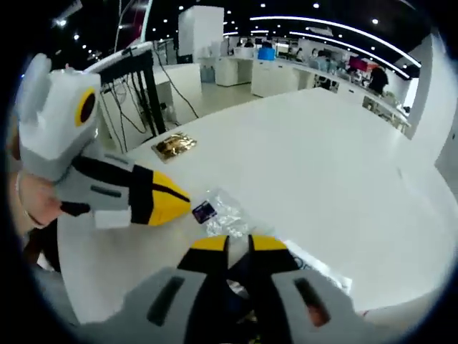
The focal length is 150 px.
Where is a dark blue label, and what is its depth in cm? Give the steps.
Pixel: (204, 211)
Edges: (195, 219), (212, 206)
Size in the image = sqrt((212 - 195)^2 + (219 - 206)^2) = 21 px
Real size ≈ 2.2 cm
Depth = focal length * real size / size in the image = 150 * 2.2 / 21 = 15.7 cm
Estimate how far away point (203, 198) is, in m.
0.163
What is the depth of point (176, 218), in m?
0.143
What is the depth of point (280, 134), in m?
0.265
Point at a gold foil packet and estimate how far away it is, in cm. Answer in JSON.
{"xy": [175, 145], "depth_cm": 23.5}
